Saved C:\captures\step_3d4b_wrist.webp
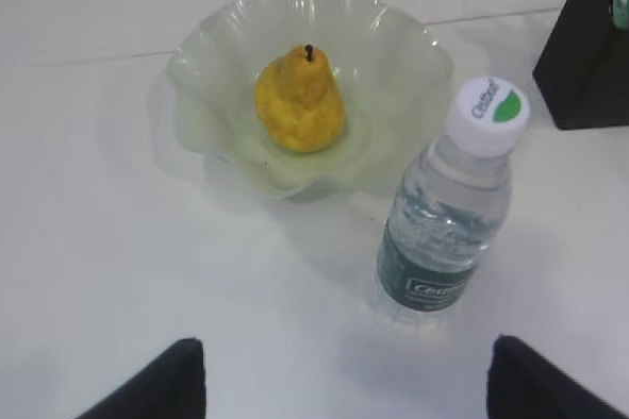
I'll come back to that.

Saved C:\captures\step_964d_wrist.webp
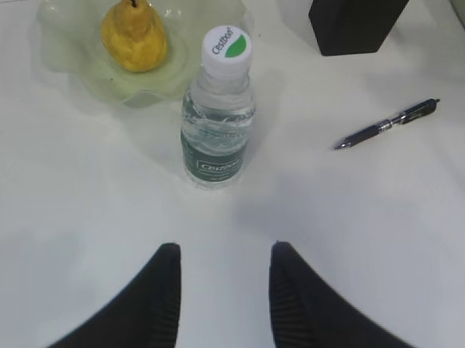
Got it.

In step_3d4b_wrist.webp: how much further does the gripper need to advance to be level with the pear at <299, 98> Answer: 0.283 metres
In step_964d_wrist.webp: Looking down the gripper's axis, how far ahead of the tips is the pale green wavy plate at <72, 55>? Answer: 0.324 metres
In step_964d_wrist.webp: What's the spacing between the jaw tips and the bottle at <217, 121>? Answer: 0.171 metres
